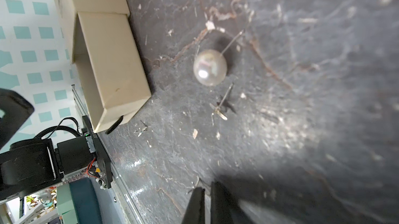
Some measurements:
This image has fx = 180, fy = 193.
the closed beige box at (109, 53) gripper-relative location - 6.5 centimeters to the left / 5.9 centimeters up / 5.7 centimeters forward
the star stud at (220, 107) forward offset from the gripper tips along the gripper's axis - 0.9 centimeters
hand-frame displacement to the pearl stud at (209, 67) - 0.1 centimeters to the right / 6.7 centimeters up / 0.4 centimeters forward
